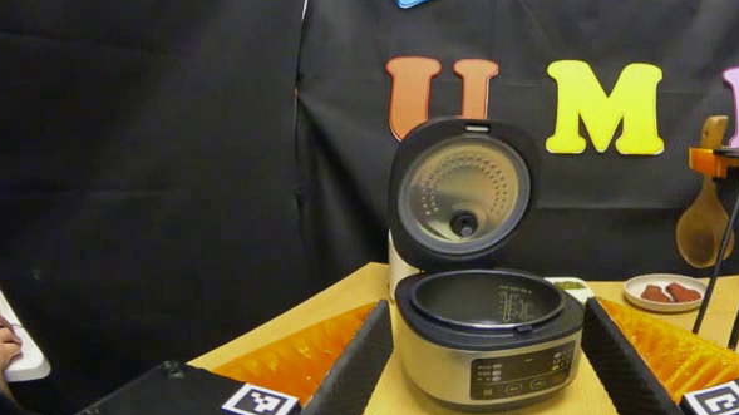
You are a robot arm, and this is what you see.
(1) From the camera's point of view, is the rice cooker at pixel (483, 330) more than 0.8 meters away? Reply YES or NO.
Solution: NO
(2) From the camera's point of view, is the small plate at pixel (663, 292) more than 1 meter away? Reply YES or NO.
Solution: NO
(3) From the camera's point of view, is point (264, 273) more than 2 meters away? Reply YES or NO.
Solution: NO
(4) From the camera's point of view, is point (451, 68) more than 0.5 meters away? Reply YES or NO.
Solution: YES
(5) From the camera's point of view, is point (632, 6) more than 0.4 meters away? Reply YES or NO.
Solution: YES
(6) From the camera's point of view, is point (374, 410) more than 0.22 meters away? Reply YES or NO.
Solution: YES
